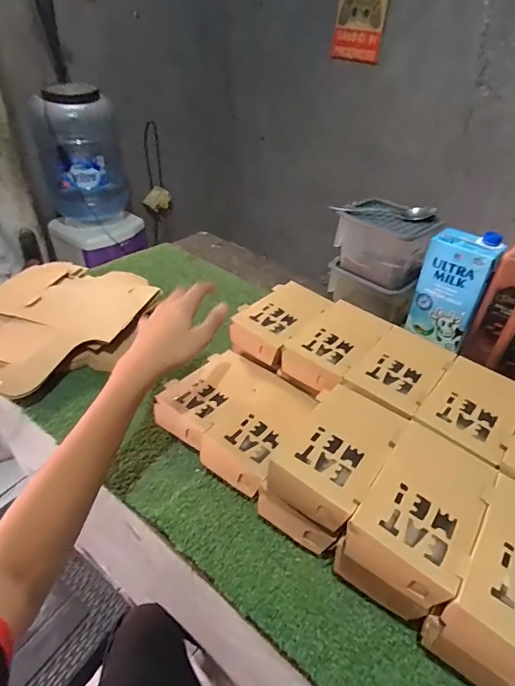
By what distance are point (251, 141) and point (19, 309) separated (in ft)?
5.61

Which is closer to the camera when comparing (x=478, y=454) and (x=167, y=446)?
(x=478, y=454)

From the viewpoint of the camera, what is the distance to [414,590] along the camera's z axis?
331 millimetres

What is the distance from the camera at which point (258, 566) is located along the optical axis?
0.42 meters

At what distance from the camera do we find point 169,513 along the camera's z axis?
458 millimetres

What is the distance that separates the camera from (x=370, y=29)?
1.58m

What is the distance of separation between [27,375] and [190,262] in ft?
1.47

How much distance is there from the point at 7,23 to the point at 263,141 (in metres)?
1.11

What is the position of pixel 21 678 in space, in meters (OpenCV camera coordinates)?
(-0.458, 0.652, 0.789)

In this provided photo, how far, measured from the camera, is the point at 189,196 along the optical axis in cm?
212.4

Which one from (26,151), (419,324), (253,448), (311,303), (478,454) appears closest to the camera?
(478,454)

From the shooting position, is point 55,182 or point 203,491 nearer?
point 203,491

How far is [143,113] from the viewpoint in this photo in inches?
70.09

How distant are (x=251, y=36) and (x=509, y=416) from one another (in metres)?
1.94

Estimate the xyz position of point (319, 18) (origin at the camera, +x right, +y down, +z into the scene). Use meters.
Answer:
(0.254, -1.335, 1.670)

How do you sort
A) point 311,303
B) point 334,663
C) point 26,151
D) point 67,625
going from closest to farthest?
point 334,663, point 311,303, point 67,625, point 26,151

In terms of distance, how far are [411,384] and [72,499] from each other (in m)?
0.39

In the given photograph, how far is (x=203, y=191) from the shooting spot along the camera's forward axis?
214.2 centimetres

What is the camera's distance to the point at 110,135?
53.85 inches

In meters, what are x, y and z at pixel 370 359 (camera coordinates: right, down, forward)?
(0.145, 0.021, 0.523)

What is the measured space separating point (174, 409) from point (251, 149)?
1.87 metres

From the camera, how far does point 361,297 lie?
777 millimetres

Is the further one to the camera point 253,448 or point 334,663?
point 253,448
